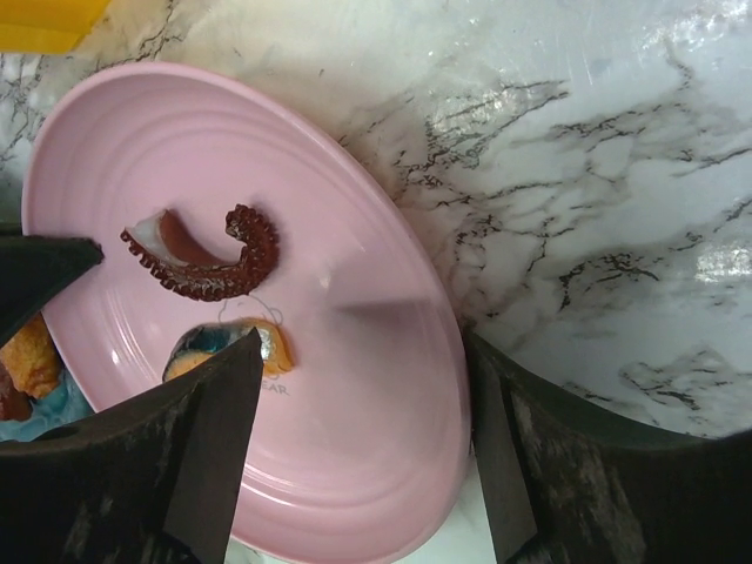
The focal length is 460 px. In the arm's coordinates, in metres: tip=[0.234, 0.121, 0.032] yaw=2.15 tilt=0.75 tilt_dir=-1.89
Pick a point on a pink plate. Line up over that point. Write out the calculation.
Pink plate: at (356, 458)
Going straight down, the gripper lands at: (383, 329)
Error right in the picture ≈ -0.013 m
Error up in the picture ≈ -0.061 m
Picture right, in the arm's axes = (cos(yaw), sin(yaw)) = (cos(2.15), sin(2.15)) = (-0.547, 0.837)
Picture up, in the arm's axes = (-sin(yaw), cos(yaw)) = (-0.837, -0.547)
Move = error right * picture right + error up * picture up = -0.013 * (-0.547, 0.837) + (-0.061) * (-0.837, -0.547) = (0.058, 0.022) m
Goal = tip + move = (0.234, 0.121) + (0.058, 0.022) = (0.292, 0.143) m
Distance to move = sqrt(0.058^2 + 0.022^2) = 0.062 m
Lined up before moving (within 0.02 m)? 0.062 >= 0.02, so no
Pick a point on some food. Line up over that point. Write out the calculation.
Food: at (183, 267)
Going straight down, the gripper lands at: (383, 329)
Error right in the picture ≈ -0.076 m
Error up in the picture ≈ 0.017 m
Picture right, in the arm's axes = (cos(yaw), sin(yaw)) = (cos(2.15), sin(2.15)) = (-0.547, 0.837)
Picture up, in the arm's axes = (-sin(yaw), cos(yaw)) = (-0.837, -0.547)
Move = error right * picture right + error up * picture up = -0.076 * (-0.547, 0.837) + 0.017 * (-0.837, -0.547) = (0.027, -0.073) m
Goal = tip + move = (0.234, 0.121) + (0.027, -0.073) = (0.261, 0.048) m
Distance to move = sqrt(0.027^2 + (-0.073)^2) = 0.078 m
Lined up before moving (within 0.02 m)? 0.078 >= 0.02, so no
